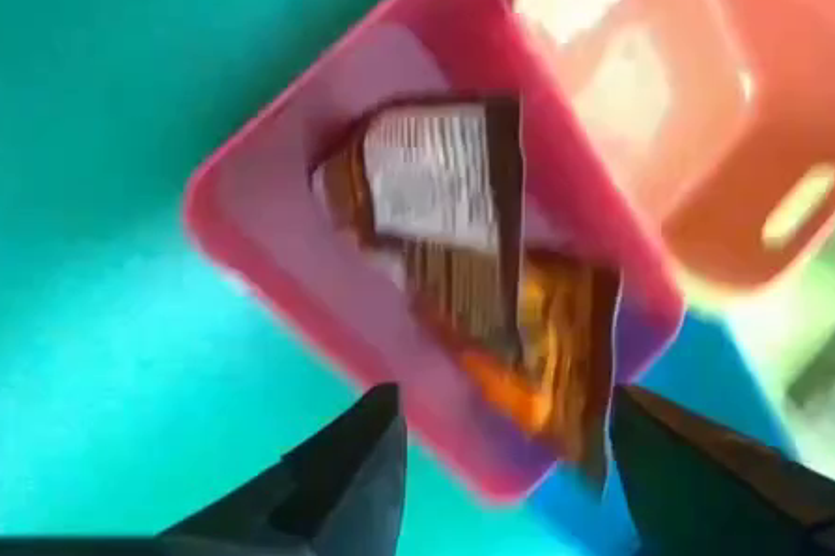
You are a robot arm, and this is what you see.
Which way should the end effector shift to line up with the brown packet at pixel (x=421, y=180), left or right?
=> left
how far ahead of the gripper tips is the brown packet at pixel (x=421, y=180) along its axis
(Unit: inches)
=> 4 inches
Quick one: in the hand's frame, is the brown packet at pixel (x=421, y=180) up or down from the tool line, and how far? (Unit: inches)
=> up 1 inch
